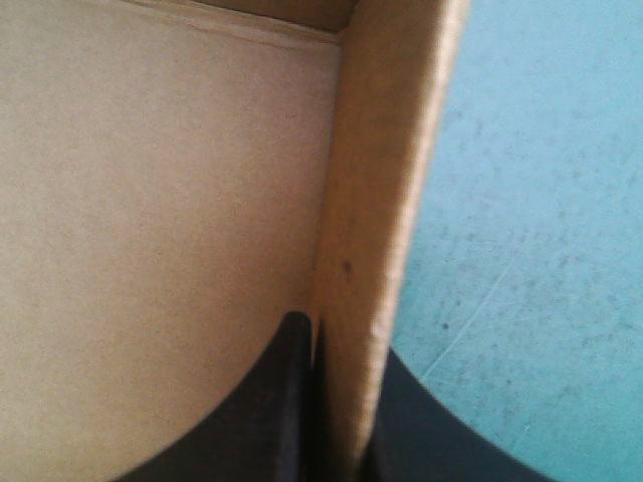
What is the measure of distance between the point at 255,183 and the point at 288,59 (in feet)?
0.14

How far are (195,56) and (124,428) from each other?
0.13 meters

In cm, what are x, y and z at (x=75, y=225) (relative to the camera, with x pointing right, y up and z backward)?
(-8.3, -0.3, -16.9)

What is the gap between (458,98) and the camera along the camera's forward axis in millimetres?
169

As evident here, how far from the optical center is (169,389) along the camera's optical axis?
17.6 centimetres

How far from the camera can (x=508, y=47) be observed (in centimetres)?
16.8

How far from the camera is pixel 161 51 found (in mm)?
164

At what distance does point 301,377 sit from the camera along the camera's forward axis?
89 millimetres

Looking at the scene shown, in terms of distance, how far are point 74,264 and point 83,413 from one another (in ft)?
0.17

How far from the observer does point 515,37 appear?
0.17m

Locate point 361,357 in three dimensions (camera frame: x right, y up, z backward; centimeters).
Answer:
(0.6, -2.2, -7.9)

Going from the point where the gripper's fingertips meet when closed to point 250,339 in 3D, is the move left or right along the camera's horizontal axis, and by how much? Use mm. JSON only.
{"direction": "left", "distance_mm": 26}

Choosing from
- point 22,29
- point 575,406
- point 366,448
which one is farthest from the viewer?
point 575,406

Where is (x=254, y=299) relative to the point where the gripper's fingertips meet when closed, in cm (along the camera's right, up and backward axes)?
(-2.4, 0.3, -5.1)

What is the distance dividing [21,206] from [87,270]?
0.098ft

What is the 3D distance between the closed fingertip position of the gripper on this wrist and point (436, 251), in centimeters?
6.8

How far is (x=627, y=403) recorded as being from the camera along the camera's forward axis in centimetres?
18.3

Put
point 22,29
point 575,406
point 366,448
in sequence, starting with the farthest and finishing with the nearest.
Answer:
point 575,406 → point 22,29 → point 366,448

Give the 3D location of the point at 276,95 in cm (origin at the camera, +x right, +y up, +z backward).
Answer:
(-1.5, 4.1, -16.7)

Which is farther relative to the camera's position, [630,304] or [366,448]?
[630,304]

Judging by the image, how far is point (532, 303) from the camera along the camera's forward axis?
17.8cm

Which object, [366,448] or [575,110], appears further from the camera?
[575,110]

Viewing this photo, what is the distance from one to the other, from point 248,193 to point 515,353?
111mm

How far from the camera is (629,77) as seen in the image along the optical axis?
0.17 m

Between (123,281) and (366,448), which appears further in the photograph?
(123,281)

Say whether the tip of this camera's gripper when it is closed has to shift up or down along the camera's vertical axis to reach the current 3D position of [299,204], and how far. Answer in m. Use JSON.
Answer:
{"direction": "up", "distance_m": 0.037}

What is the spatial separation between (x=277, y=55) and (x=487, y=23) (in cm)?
7.1
